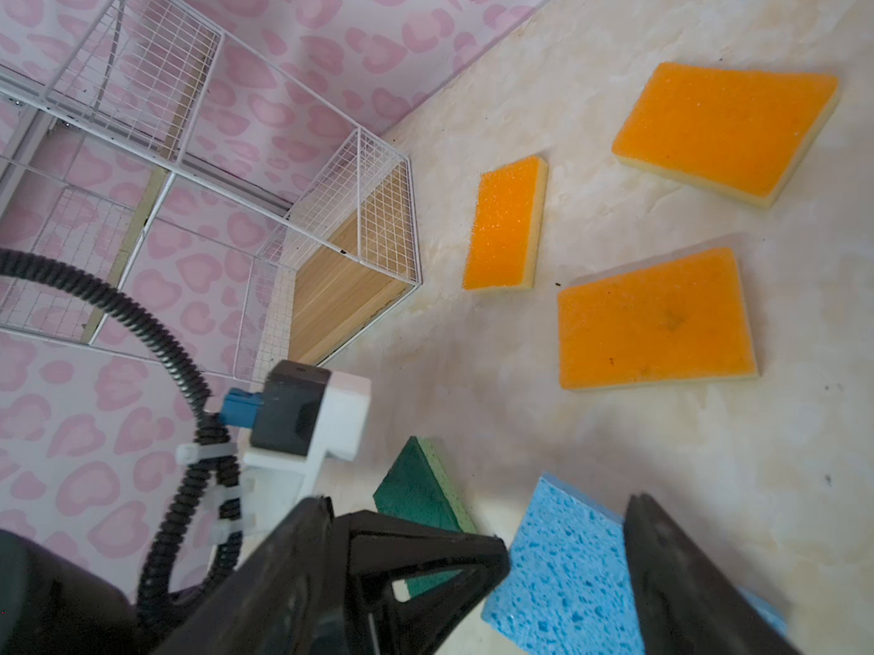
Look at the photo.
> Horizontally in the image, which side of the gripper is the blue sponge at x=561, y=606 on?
Right
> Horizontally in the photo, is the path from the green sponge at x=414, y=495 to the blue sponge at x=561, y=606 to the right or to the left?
Right
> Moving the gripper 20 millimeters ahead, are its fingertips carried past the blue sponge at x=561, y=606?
No
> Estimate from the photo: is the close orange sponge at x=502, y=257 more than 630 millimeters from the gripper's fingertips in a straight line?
No
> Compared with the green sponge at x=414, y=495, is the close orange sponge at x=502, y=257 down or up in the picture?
Up
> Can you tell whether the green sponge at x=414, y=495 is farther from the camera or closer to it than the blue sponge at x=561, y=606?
Farther
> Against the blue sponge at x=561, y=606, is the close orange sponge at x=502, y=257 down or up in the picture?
Up
